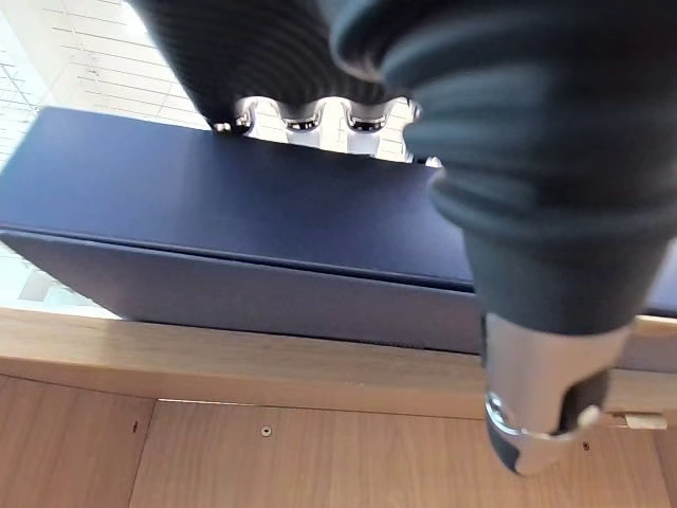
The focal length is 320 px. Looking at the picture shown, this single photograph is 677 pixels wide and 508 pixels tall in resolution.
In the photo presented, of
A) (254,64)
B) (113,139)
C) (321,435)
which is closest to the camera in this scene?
(254,64)

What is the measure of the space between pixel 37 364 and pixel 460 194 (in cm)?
17.6

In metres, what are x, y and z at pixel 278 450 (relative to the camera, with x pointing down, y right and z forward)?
(0.216, -0.081, 0.371)

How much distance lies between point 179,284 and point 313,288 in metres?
0.038

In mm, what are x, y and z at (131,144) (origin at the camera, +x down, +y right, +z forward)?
(-33, -60, 88)

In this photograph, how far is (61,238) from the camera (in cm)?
7.5

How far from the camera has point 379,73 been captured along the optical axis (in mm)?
61

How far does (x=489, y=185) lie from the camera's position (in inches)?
1.98

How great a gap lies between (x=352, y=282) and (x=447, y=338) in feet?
0.195

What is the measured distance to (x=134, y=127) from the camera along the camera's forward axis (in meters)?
0.091

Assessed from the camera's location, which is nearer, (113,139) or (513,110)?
(513,110)

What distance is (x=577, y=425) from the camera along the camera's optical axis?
0.075 m

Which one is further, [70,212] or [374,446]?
[374,446]

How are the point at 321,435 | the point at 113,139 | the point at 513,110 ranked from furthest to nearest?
1. the point at 321,435
2. the point at 113,139
3. the point at 513,110

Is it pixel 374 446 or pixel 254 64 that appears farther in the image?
pixel 374 446

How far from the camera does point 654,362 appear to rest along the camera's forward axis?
126 mm

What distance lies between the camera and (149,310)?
11.7 centimetres

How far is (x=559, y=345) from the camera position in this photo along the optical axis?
62 millimetres

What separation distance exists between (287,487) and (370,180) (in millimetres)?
387

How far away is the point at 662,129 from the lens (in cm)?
4.1

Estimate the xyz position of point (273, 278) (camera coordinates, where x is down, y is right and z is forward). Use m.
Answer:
(0.004, -0.019, 0.083)

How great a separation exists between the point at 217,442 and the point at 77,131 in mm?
373

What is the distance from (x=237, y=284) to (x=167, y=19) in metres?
0.058
